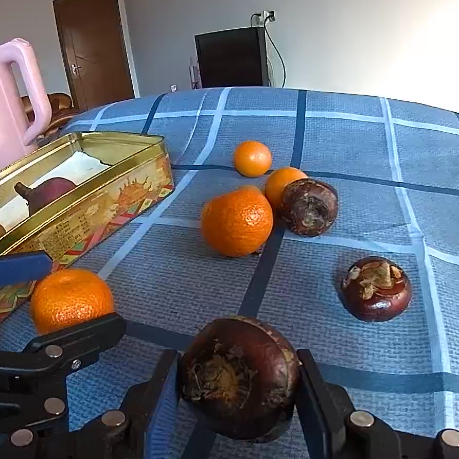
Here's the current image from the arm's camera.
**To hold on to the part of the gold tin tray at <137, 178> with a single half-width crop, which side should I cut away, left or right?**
Right

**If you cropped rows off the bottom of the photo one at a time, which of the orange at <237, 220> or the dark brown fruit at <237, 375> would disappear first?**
The dark brown fruit

